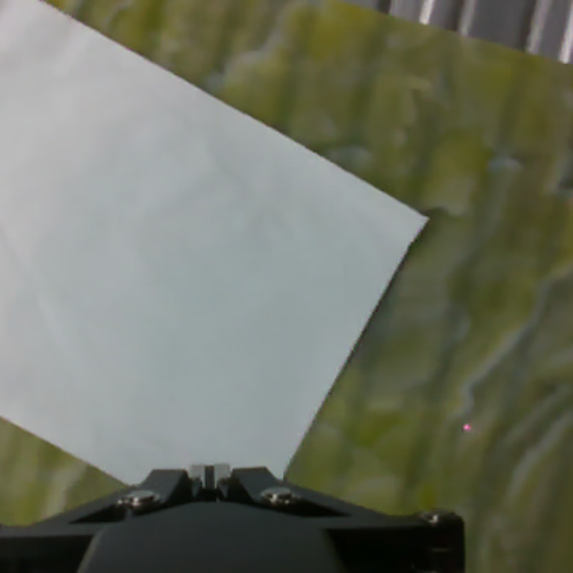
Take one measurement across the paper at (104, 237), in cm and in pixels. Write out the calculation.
True size ~ 20.8 cm
Edges: (8, 418), (187, 84)
Size in the image = sqrt((187 - 8)**2 + (418 - 84)**2) = 379 px
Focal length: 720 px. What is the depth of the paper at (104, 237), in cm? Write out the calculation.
Depth = focal length * true size / size in the image = 720 * 20.8 / 379 = 39.5 cm
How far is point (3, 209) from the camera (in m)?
0.394
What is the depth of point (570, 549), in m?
0.404
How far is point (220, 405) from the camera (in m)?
0.399
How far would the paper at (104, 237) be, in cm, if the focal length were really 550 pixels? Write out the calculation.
Depth = focal length * true size / size in the image = 550 * 20.8 / 379 = 30.2 cm
